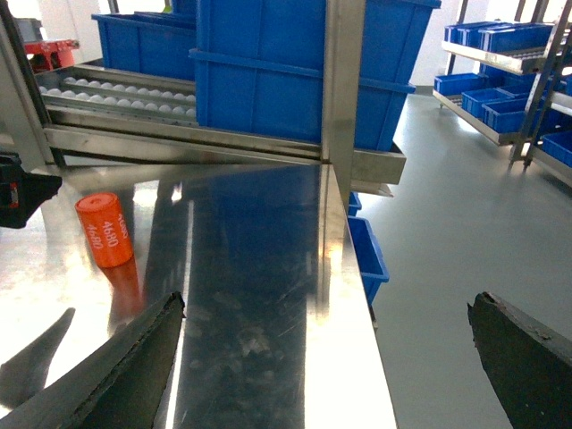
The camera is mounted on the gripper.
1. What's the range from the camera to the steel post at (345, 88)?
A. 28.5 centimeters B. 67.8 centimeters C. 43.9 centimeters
B
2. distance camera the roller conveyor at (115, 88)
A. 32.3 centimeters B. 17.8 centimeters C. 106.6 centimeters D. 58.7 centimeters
C
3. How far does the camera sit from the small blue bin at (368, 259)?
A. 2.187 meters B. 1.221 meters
B
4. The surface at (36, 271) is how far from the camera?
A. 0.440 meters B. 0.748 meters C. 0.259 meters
A
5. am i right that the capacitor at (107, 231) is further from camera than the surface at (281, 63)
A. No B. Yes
A
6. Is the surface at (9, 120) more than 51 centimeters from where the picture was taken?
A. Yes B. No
A
